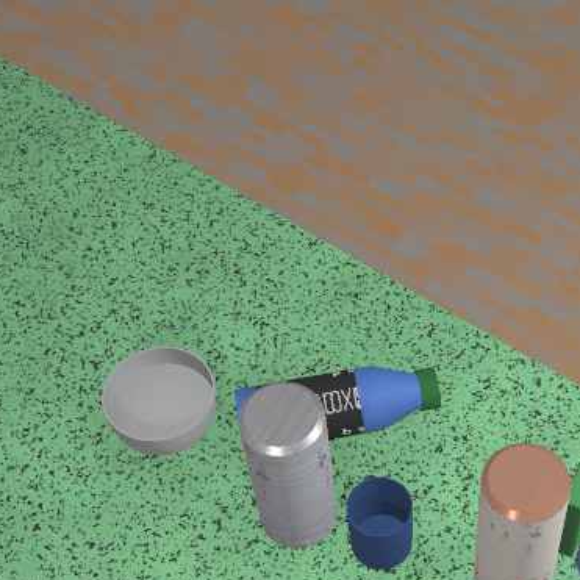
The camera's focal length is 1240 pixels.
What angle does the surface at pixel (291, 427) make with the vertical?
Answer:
90 deg
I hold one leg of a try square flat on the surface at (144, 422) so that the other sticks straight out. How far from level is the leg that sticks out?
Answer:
90 deg
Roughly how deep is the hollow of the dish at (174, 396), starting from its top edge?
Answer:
2cm
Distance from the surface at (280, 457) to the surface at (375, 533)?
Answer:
14cm
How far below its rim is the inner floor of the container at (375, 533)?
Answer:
5cm
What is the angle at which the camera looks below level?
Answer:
52 deg
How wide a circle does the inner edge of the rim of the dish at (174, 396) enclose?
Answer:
8cm
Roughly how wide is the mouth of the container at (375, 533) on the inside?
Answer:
4cm
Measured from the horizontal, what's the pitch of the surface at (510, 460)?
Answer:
1 deg
